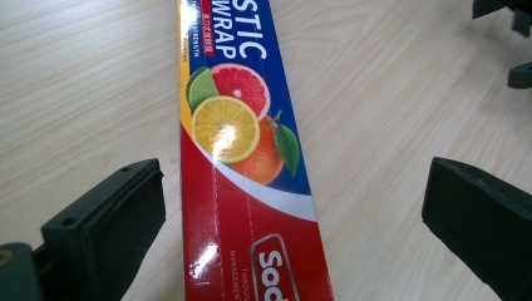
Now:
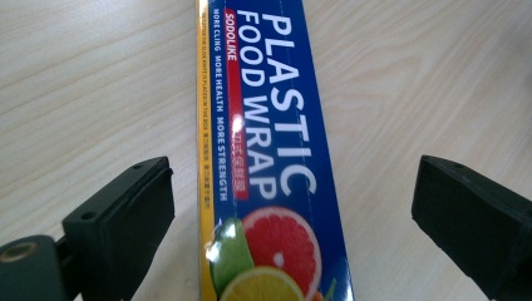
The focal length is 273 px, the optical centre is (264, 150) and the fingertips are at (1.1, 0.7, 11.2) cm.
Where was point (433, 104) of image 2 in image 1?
[378, 48]
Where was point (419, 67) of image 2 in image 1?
[366, 21]
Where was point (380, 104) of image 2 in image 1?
[333, 46]
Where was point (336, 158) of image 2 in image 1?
[296, 81]
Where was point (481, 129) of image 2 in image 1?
[418, 67]
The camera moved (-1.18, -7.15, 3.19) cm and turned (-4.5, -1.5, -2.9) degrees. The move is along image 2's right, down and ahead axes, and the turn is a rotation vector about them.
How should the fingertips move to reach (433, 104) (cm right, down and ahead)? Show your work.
Same point in image 1: (378, 48)
Lens distortion: small
With the camera's turn undone = (378, 48) rotated by (4.5, 1.5, 2.9) degrees = (396, 28)
Disparity in y = 28 - 104 = -76 px
Pixels from centre = 28 - 150 = -122 px
Depth = (focal length * move down - pixels from centre * move ahead) / disparity = (273 * (-7.15) - (-122) * 3.19) / (-76) = (-1951.95 - (-389.18)) / (-76) = -1562.77 / (-76) = 20.6 cm
Right of the camera = (x - centre x) * depth / focal length = (433 - 264) * 20.6 / 273 = 12.8 cm
Down from the camera = (y - centre y) * depth / focal length = (104 - 150) * 20.6 / 273 = -3.5 cm
From the fingertips = (right, down, depth) - fingertips = (12.8, -3.5, 20.6) - (1.1, 0.7, 11.2) = (11.7, -4.2, 9.4) cm
Between the fingers? no
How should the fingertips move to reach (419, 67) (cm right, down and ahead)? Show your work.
Same point in image 1: (366, 21)
Lens distortion: small
With the camera's turn undone = (366, 21) rotated by (4.5, 1.5, 2.9) degrees = (386, -2)
Disparity in y = -2 - 67 = -69 px
Pixels from centre = -2 - 150 = -152 px
Depth = (focal length * move down - pixels from centre * move ahead) / disparity = (273 * (-7.15) - (-152) * 3.19) / (-69) = (-1951.95 - (-484.88)) / (-69) = -1467.07 / (-69) = 21.3 cm
Right of the camera ~ 12.3 cm
Down from the camera ~ -6.5 cm
From the fingertips = (right, down, depth) - fingertips = (12.3, -6.5, 21.3) - (1.1, 0.7, 11.2) = (11.2, -7.2, 10.1) cm
Between the fingers? no
